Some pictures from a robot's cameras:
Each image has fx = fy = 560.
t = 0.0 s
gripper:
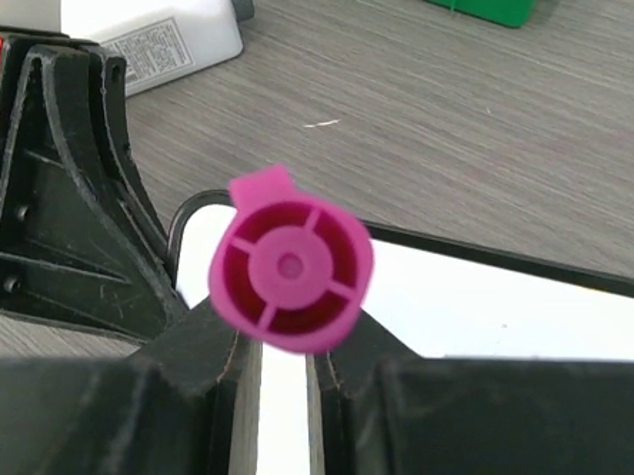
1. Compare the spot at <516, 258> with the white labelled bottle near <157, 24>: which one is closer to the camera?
The spot at <516, 258>.
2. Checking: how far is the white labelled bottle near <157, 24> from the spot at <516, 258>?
Approx. 0.294m.
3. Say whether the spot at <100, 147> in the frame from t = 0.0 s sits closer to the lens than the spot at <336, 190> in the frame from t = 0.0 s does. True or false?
True.
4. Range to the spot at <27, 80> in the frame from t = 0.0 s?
Approx. 0.178m.
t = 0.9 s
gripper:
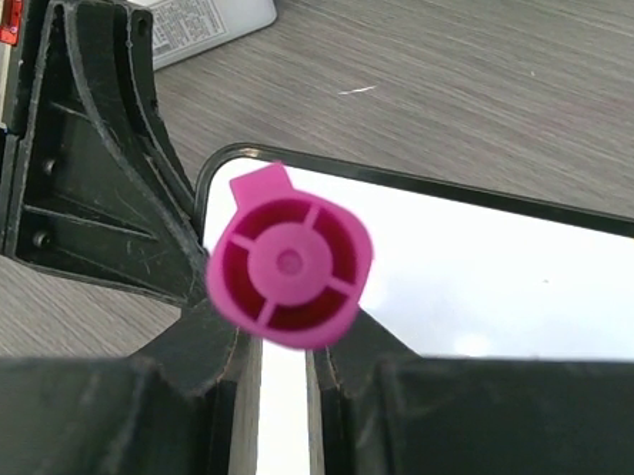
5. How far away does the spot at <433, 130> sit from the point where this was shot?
Approx. 0.352m.
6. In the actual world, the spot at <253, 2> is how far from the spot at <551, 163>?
Approx. 0.227m.
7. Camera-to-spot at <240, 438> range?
Approx. 0.076m.
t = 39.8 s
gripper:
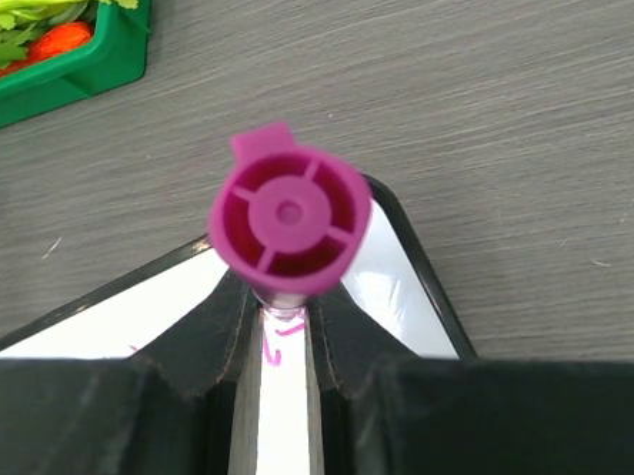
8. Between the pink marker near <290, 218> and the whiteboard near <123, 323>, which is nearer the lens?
The pink marker.
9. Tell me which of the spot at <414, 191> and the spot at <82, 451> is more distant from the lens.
The spot at <414, 191>.
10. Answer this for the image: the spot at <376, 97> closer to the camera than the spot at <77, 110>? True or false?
True.
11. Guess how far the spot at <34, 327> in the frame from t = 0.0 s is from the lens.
Approx. 0.345m.
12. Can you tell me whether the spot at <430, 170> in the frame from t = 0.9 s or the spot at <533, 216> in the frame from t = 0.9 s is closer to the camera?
The spot at <533, 216> in the frame from t = 0.9 s.
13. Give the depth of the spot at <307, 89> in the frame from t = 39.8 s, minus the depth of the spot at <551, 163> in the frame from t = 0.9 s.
0.050m.
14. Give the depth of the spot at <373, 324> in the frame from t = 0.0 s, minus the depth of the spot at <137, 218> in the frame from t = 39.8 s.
-0.316m.
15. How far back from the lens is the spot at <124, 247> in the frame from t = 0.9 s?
Approx. 0.210m.
